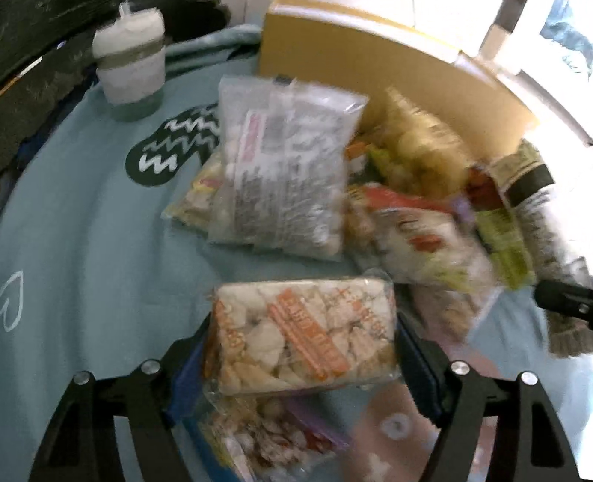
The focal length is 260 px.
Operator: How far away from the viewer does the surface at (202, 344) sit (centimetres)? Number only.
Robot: 8.8
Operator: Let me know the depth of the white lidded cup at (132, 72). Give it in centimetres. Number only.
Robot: 18.4
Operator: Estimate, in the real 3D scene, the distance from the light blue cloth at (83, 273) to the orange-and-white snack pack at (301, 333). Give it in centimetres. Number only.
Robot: 16.0
